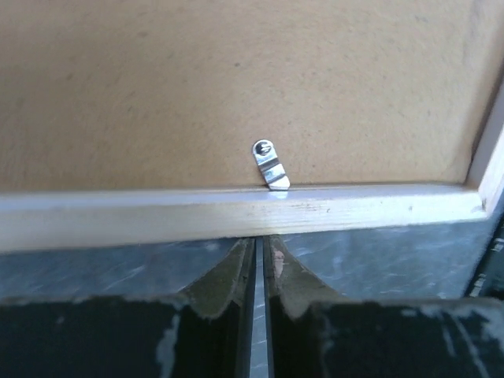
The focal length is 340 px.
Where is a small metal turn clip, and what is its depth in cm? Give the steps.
Position in the image: (272, 168)
Opposite edges: (259, 141), (281, 190)
Size in pixels = √((281 - 259)² + (190 - 141)²) = 54 px
Real size ≈ 2.3 cm
Distance from the camera = focal length × real size / size in pixels = 340 × 2.3 / 54 = 14.5 cm
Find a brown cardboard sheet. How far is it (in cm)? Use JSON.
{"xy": [90, 94], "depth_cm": 11.0}
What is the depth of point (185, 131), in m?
0.125
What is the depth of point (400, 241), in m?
0.178
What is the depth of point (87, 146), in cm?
11.8
